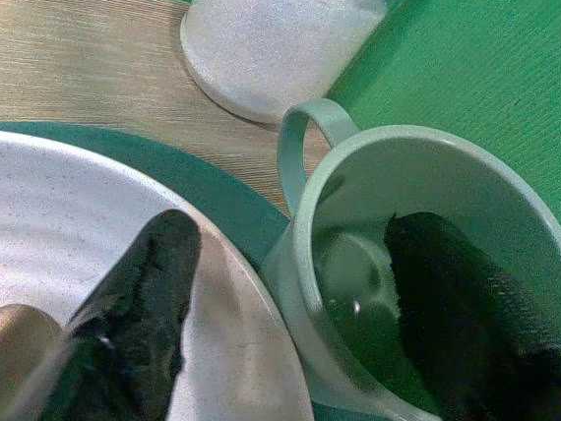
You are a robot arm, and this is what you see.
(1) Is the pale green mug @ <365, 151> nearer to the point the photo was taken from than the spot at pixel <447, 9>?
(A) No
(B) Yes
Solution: B
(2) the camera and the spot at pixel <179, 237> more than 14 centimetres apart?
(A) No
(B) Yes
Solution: A
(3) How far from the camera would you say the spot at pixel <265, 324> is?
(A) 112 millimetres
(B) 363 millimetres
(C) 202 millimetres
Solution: A
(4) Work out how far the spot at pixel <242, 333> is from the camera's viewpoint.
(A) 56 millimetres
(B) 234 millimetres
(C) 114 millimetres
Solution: C
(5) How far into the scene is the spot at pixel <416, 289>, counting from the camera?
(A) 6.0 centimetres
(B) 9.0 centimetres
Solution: B
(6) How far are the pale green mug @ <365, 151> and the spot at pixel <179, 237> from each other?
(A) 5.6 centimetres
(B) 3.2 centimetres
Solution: A
